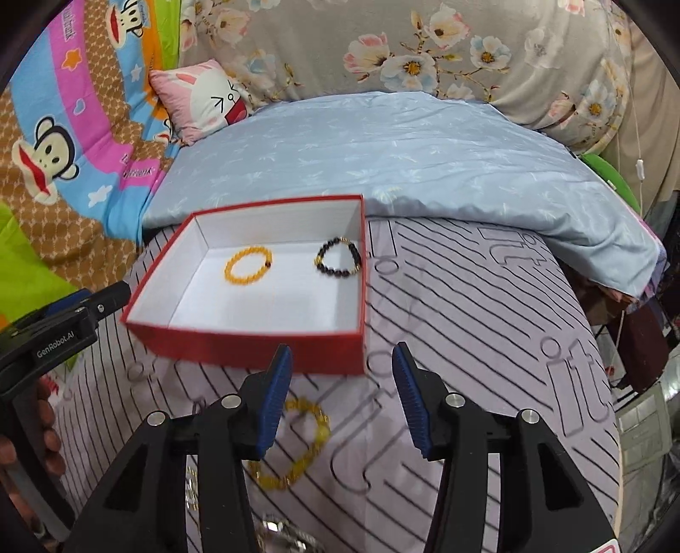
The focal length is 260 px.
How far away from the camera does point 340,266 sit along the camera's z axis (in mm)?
302

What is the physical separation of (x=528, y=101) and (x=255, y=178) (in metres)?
1.06

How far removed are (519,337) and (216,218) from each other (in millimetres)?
383

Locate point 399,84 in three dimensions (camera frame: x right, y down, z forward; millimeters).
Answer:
(229, -798, 801)

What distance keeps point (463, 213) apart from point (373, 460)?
1.051 ft

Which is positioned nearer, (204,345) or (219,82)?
(204,345)

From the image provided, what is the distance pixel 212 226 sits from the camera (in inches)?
12.74

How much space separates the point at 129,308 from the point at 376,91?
1087mm

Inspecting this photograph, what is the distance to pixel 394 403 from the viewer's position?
193 mm

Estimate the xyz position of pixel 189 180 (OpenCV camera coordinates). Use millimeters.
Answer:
(-321, -224, 457)

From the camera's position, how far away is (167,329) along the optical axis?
0.585ft

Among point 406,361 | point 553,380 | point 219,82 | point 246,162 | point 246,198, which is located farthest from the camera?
point 219,82

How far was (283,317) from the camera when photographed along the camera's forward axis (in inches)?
10.23

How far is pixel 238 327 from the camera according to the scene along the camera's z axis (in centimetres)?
25.5

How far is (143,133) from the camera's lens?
51.5 cm

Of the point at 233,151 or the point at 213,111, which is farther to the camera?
the point at 213,111

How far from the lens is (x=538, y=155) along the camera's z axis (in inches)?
20.21
